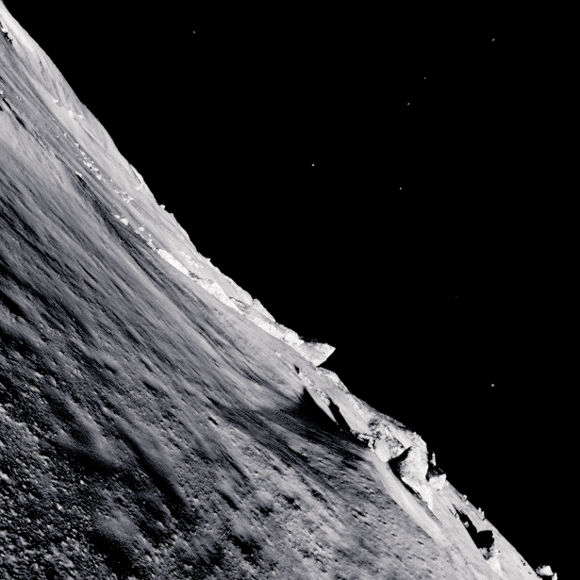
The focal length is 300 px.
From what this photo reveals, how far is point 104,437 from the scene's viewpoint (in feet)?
14.9

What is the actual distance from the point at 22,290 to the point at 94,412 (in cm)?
284

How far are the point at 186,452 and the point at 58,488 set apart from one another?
12.8 ft

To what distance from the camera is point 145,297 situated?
14734mm

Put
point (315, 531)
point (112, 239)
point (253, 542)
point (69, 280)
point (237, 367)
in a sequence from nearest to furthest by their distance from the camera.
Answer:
point (253, 542) < point (69, 280) < point (315, 531) < point (112, 239) < point (237, 367)

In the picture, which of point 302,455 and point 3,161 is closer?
point 3,161

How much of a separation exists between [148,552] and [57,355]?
334 cm

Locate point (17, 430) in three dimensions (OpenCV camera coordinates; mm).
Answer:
(-2927, 1511, 3215)

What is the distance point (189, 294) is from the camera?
92.3 feet

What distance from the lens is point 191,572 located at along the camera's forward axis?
13.3 feet

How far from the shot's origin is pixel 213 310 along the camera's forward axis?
3153cm

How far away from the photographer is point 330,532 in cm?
989

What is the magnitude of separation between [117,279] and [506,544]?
226ft

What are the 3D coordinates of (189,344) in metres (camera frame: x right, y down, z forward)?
(-5.04, 2.74, 14.99)

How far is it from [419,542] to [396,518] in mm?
1201

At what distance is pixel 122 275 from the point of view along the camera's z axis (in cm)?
1406

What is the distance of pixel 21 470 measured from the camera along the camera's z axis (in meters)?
2.92

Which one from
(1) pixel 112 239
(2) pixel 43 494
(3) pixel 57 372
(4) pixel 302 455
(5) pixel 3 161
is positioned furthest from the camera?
(1) pixel 112 239

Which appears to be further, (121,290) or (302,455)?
(302,455)

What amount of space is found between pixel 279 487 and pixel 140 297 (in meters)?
9.82

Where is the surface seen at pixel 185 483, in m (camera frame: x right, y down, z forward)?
(-1.99, 3.67, 5.72)

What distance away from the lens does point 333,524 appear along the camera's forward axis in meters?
10.4

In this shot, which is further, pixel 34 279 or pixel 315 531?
pixel 315 531
